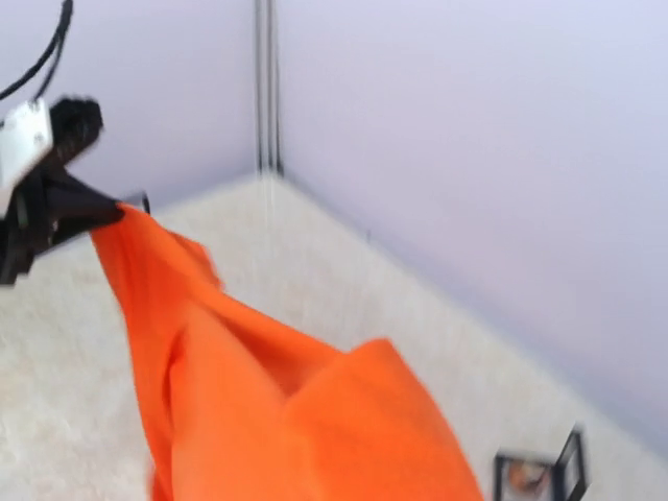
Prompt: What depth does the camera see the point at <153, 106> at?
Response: About 83.2 centimetres.

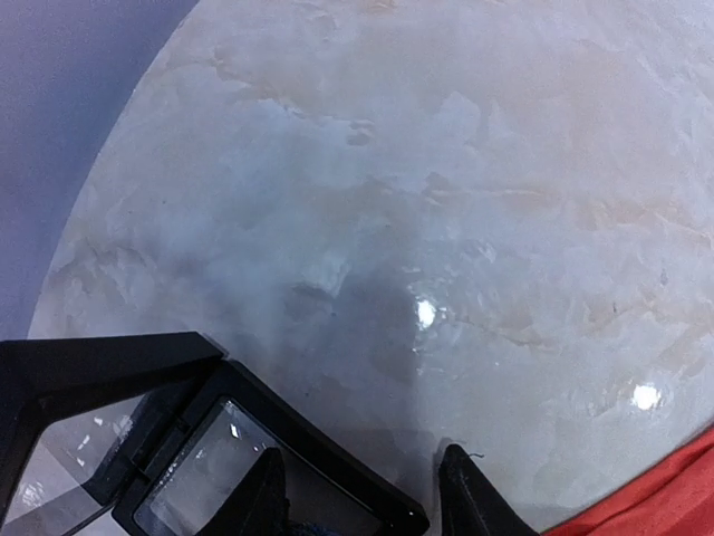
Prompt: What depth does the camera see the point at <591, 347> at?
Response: About 9.8 centimetres.

